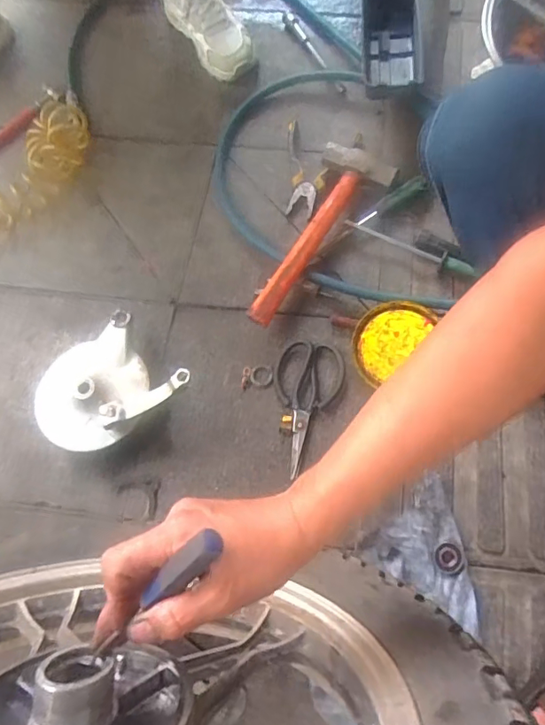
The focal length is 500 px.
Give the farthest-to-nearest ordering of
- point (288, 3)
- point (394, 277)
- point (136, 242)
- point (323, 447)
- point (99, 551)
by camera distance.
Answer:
point (288, 3) > point (136, 242) > point (394, 277) > point (323, 447) > point (99, 551)

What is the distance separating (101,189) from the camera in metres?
0.819

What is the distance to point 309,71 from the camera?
2.743ft

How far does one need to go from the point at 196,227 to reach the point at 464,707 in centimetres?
68.7

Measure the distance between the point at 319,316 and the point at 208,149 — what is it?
0.366 meters

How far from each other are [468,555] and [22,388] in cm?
63.1

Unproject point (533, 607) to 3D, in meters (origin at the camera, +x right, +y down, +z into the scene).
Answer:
(0.291, 0.272, 0.556)

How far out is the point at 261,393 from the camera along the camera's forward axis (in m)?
0.691

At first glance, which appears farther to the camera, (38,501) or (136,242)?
(136,242)

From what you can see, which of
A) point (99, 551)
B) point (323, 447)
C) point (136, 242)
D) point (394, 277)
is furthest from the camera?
point (136, 242)

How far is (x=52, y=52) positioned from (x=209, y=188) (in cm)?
44.9

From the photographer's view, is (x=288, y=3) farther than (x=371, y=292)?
Yes

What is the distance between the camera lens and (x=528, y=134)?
0.327 metres

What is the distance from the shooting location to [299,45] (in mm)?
859

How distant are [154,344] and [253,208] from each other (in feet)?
0.877

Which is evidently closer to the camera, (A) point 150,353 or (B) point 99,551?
(B) point 99,551

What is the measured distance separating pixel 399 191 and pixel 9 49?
0.763 m

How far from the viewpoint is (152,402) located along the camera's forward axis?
0.626m

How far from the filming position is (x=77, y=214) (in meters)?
0.810

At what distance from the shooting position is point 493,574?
57.6 cm

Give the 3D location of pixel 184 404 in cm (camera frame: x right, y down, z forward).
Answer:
(-11.8, 5.5, 70.0)

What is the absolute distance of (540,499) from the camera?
1.936 ft

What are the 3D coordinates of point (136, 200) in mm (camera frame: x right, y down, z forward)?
(-220, -265, 815)
